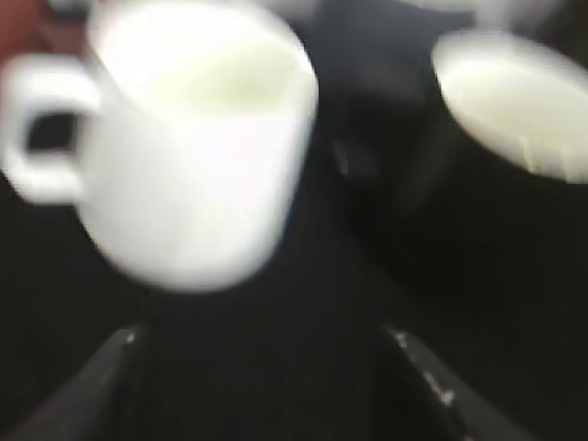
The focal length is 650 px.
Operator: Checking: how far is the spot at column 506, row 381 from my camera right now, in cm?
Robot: It's roughly 26.0 cm from the lens.
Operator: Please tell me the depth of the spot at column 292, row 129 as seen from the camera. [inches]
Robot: 9.3 in, roughly.
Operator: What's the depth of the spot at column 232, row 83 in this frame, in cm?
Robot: I'd say 26.5 cm.
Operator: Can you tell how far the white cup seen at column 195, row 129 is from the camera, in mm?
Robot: The camera is 210 mm from the white cup seen at column 195, row 129.
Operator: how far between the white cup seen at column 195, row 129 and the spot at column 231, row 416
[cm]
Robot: roughly 9.6 cm
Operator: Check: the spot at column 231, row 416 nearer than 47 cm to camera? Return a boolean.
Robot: True
